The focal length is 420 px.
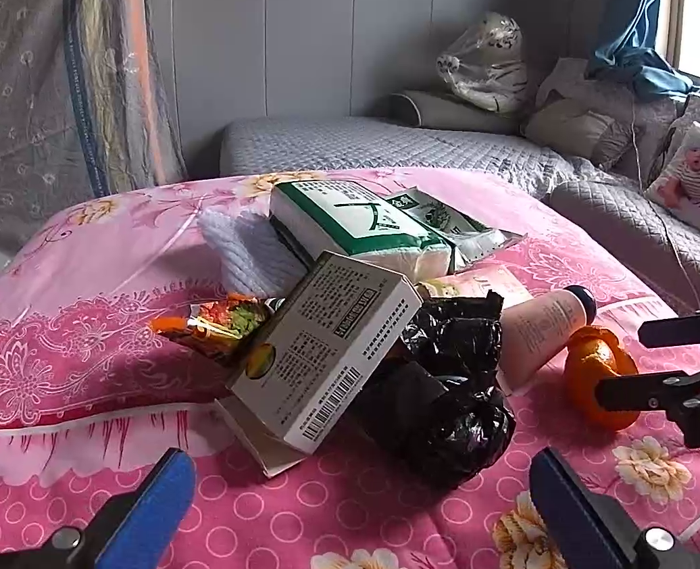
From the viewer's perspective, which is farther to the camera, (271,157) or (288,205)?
(271,157)

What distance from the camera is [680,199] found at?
1019 mm

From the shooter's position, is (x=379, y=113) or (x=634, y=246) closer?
(x=634, y=246)

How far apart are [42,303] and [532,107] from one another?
83.80 inches

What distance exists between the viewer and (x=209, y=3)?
4.596ft

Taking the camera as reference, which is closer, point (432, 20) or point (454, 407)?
point (454, 407)

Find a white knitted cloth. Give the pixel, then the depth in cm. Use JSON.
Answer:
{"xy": [244, 252], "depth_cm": 31.6}

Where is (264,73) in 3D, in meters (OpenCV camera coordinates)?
(-0.382, -0.946, 1.660)

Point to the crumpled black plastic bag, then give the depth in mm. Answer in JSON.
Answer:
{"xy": [443, 387], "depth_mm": 184}

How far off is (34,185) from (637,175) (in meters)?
2.176

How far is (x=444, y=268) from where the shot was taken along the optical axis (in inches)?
11.84

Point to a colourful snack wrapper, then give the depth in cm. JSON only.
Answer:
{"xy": [217, 323], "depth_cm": 22.0}

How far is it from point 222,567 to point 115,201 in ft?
1.677

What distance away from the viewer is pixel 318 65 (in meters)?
1.717

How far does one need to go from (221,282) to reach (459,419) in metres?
0.229

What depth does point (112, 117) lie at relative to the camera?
1088 mm

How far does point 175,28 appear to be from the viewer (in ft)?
4.626

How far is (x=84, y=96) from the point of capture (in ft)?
3.327

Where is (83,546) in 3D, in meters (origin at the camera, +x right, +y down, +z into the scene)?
(-0.055, 0.051, 0.059)

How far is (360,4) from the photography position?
1608 millimetres
